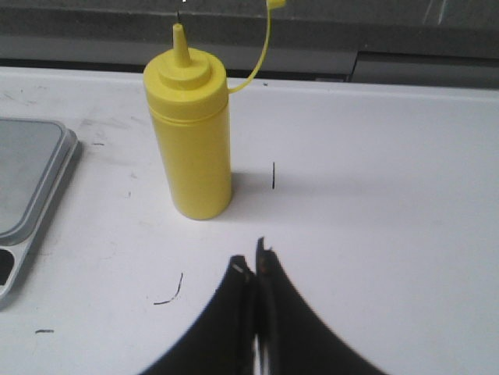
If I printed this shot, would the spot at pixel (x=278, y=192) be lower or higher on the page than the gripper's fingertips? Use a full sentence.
The spot at pixel (x=278, y=192) is higher in the shot.
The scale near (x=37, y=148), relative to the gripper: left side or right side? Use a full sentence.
In this image, the scale near (x=37, y=148) sits on the gripper's left.
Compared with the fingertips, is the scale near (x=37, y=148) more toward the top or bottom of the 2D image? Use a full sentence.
The scale near (x=37, y=148) is closer to the top edge than the fingertips.
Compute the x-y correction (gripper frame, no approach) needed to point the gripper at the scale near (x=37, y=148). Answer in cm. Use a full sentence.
The alignment correction needed for the scale near (x=37, y=148) in the tool frame is 21.9 cm to the left and 3.9 cm down.
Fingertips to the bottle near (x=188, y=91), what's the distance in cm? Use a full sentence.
The distance separating the bottle near (x=188, y=91) from the fingertips is 18.0 cm.
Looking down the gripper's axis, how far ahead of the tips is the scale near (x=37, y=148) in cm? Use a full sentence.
The along-axis distance from the fingertips to the scale near (x=37, y=148) works out to 27.9 cm.
